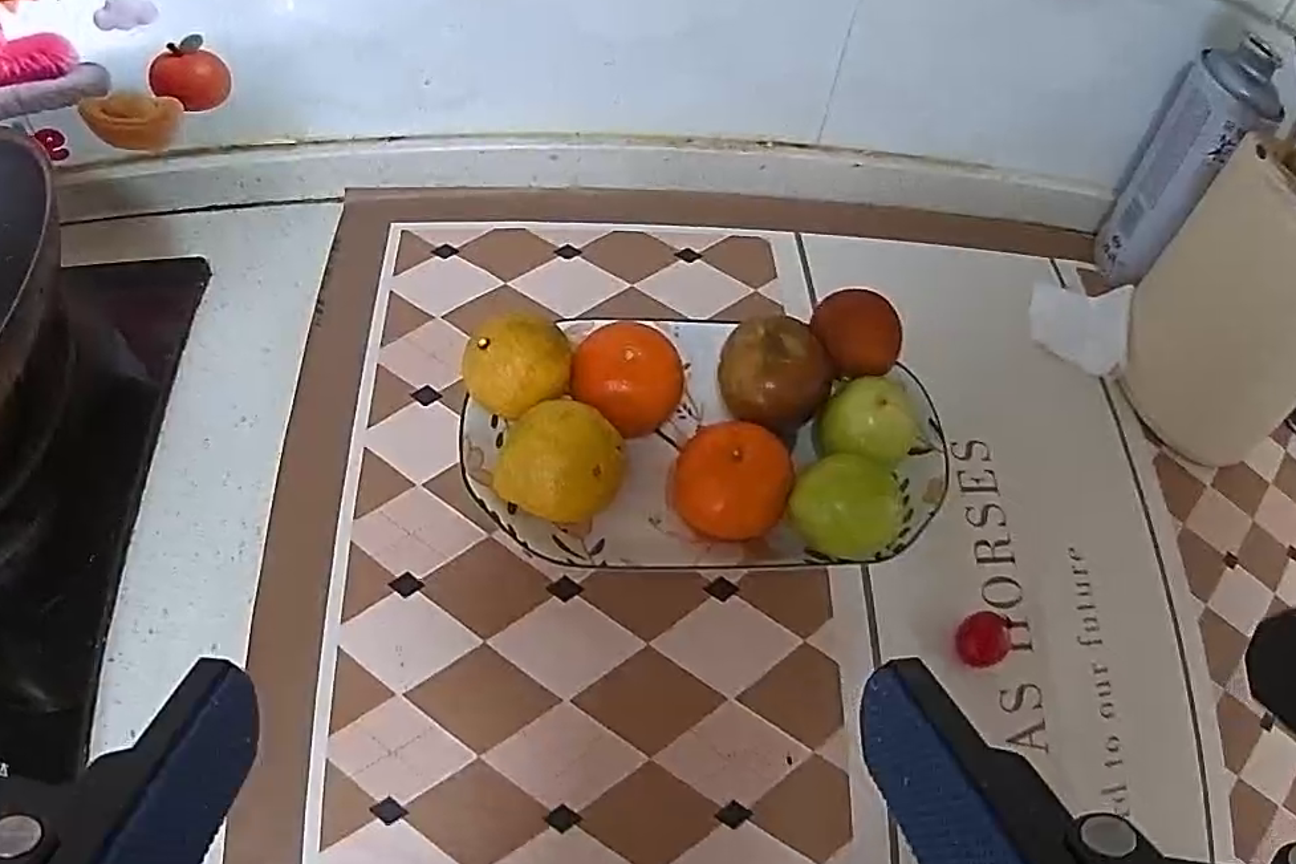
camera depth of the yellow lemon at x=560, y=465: 391 mm
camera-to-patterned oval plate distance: 432 mm
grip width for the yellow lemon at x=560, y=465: 60 mm
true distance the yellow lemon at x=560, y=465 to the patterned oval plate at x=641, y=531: 70 mm
